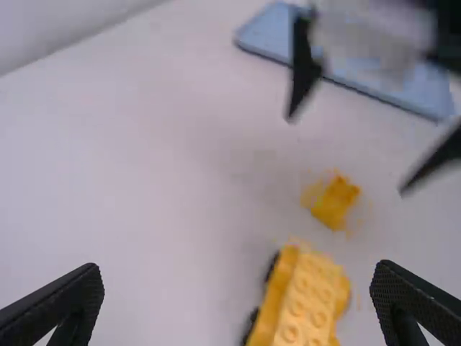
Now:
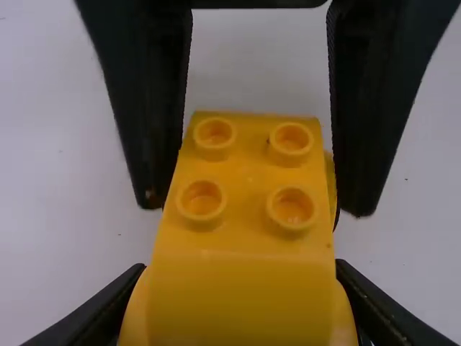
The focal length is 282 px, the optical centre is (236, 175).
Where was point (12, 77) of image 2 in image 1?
[191, 151]
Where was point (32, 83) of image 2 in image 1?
[201, 159]
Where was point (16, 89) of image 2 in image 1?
[193, 160]
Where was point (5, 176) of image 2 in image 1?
[185, 213]
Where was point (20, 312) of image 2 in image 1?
[190, 285]
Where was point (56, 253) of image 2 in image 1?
[206, 264]
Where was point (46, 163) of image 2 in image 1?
[205, 213]
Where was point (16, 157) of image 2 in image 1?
[191, 204]
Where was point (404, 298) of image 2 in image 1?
out of view
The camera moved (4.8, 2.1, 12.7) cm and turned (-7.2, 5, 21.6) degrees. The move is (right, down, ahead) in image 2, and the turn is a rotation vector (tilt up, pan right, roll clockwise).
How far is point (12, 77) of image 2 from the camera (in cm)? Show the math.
In image 1: (191, 151)
Lens distortion: small
With the camera's turn undone = (191, 151) rotated by (7.2, -5, -21.6) degrees = (152, 139)
Shift in x = 152 - 12 = 140 px
Pixels from centre = 152 - 236 = -84 px
Depth = (focal length · move right - pixels from centre · move ahead) / shift = (282 · 4.8 - (-84) · 12.7) / 140 = (1353.6 - (-1066.8)) / 140 = 2420.4 / 140 = 17.3 cm
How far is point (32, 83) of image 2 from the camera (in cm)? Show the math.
In image 1: (201, 159)
Lens distortion: small
With the camera's turn undone = (201, 159) rotated by (7.2, -5, -21.6) degrees = (165, 142)
Shift in x = 165 - 32 = 133 px
Pixels from centre = 165 - 236 = -71 px
Depth = (focal length · move right - pixels from centre · move ahead) / shift = (282 · 4.8 - (-71) · 12.7) / 133 = (1353.6 - (-901.7)) / 133 = 2255.3 / 133 = 17.0 cm
